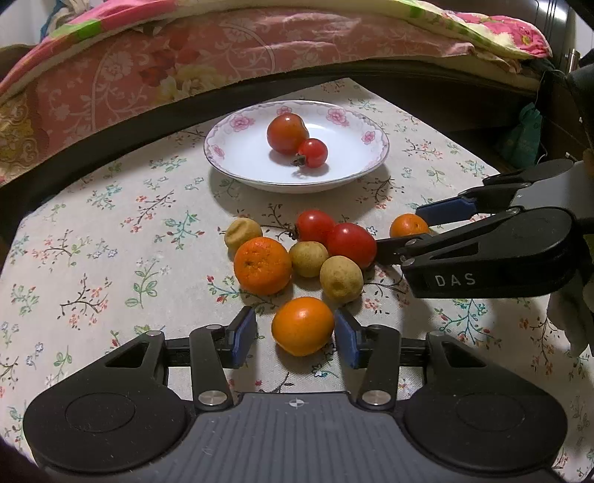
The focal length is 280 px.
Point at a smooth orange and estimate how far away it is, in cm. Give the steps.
Position in the image: (302, 325)
Opposite edges: (280, 347), (326, 304)
Apparent span = √((326 − 280)² + (347 − 304)²) = 63 px
True span ≈ 3.3 cm
Depth = focal length × true span ÷ apparent span = 280 × 3.3 ÷ 63 = 14.7 cm
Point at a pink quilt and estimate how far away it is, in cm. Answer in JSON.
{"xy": [222, 48], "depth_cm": 27.8}
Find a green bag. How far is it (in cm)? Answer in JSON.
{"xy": [521, 135], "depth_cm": 78.1}
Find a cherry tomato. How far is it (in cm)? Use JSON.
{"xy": [313, 152], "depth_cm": 24.6}
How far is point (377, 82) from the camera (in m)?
0.414
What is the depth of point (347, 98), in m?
0.386
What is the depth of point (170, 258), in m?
0.197
